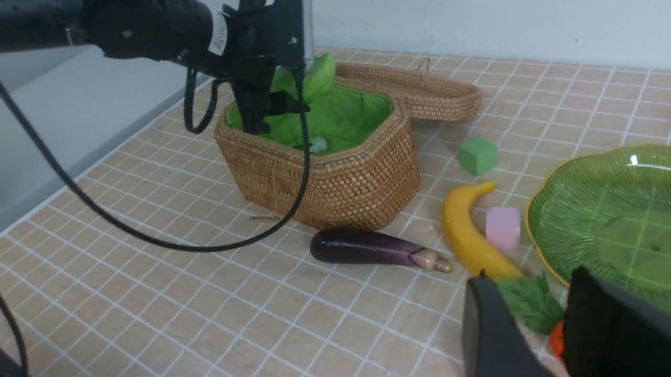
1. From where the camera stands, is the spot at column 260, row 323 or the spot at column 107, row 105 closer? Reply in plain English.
The spot at column 260, row 323 is the nearer one.
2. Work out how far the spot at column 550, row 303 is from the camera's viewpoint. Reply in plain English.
Approximately 43.7 cm.
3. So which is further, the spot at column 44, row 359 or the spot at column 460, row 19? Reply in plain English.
It would be the spot at column 460, row 19.
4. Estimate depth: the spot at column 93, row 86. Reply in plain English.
About 93.5 cm from the camera.
